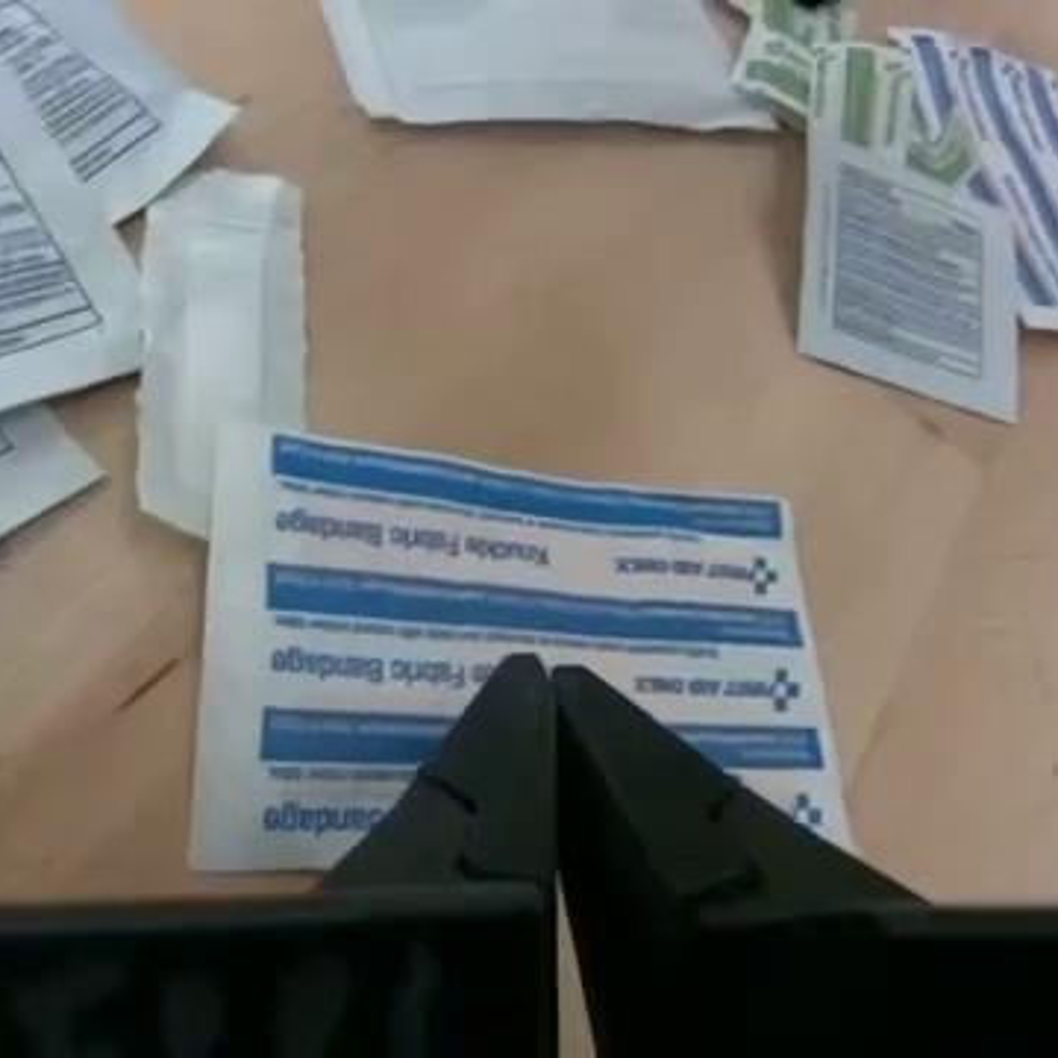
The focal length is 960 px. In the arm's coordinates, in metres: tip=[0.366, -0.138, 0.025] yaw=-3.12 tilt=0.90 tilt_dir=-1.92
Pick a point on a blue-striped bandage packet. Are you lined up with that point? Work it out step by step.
Blue-striped bandage packet: pixel (509, 630)
Going straight down, the gripper lands at: (510, 730)
Error right in the image ≈ -0.001 m
Error up in the image ≈ 0.014 m
Image right, in the arm's axes = (cos(yaw), sin(yaw)) = (cos(-3.12), sin(-3.12)) = (-1.000, -0.022)
Image up, in the arm's axes = (-sin(yaw), cos(yaw)) = (0.022, -1.000)
Move = error right · image right + error up · image up = -0.001 · (-1.000, -0.022) + 0.014 · (0.022, -1.000) = (0.001, -0.014) m
Goal = tip + move = (0.366, -0.138) + (0.001, -0.014) = (0.367, -0.152) m
Length of the move = √(0.001² + (-0.014)²) = 0.014 m
Lined up (within 0.02 m)? 0.014 < 0.02, so yes
